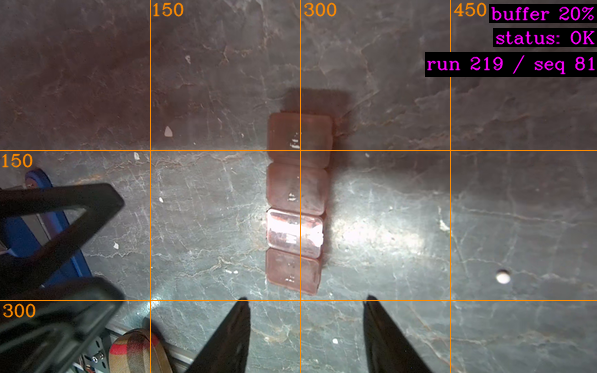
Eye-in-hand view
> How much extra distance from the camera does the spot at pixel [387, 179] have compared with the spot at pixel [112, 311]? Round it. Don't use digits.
seven centimetres
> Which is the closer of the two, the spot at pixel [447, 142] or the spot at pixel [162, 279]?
the spot at pixel [447, 142]
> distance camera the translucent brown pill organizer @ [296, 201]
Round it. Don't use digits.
fifteen centimetres
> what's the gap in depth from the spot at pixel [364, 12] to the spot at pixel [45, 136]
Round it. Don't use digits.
fourteen centimetres
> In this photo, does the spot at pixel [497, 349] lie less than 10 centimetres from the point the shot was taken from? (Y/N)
N
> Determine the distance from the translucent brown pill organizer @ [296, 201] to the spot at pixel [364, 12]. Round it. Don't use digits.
eleven centimetres
